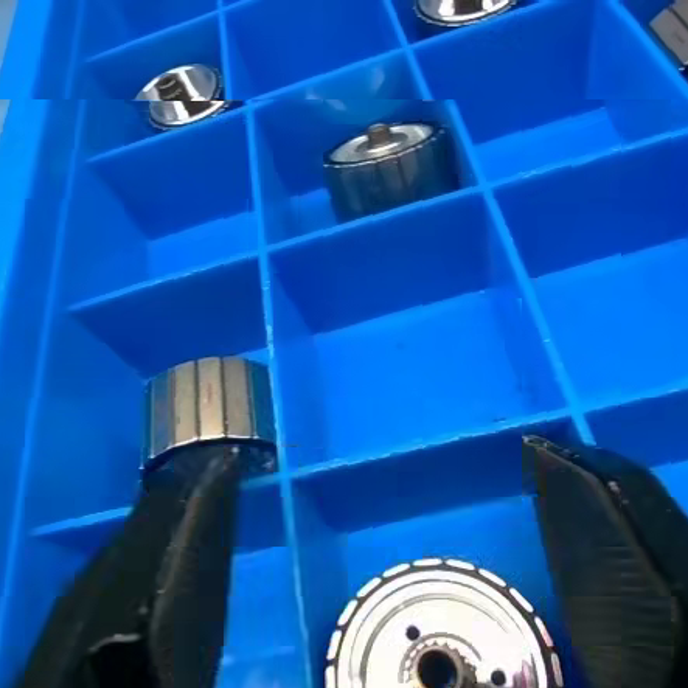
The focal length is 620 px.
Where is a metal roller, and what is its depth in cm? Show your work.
Location: (441, 659)
Opposite edges: (328, 652), (555, 652)
Size in the image = 555 - 328 = 227 px
True size ~ 3.8 cm
Distance from the camera = focal length * true size / size in the image = 620 * 3.8 / 227 = 10.4 cm
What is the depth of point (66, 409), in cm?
14.0
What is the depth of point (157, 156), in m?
0.184
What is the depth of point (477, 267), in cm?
16.2
